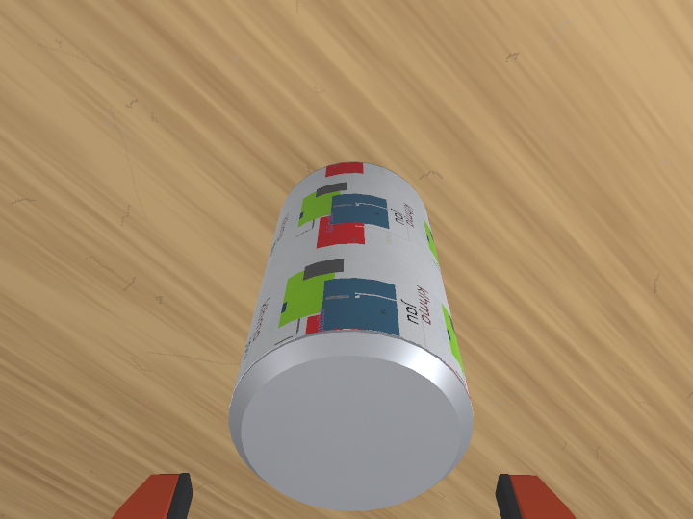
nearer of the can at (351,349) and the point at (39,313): The can at (351,349).
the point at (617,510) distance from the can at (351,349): 0.298 m.
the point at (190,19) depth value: 0.217 m.
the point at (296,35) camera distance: 0.220 m.
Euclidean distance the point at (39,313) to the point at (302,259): 0.176 m.
